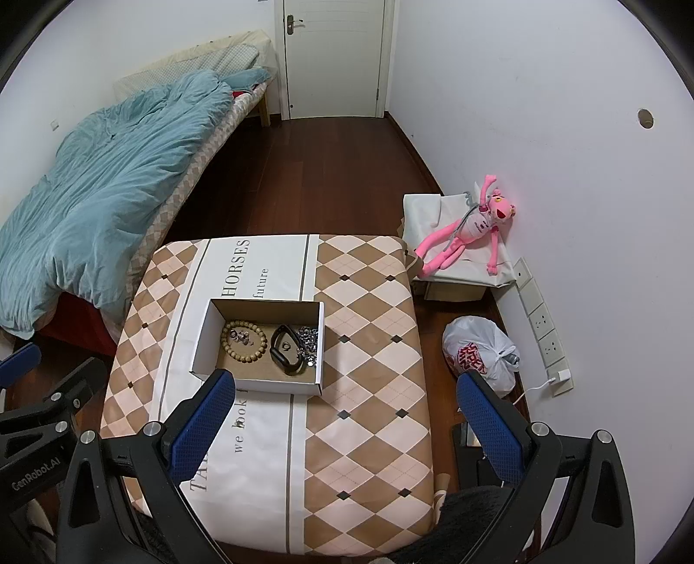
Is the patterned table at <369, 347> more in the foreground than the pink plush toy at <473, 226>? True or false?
true

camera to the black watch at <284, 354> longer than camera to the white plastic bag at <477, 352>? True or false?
false

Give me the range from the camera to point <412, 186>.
That's 1.448 metres.

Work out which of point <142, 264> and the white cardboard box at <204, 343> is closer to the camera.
The white cardboard box at <204, 343>, I think.

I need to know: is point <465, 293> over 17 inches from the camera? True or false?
true

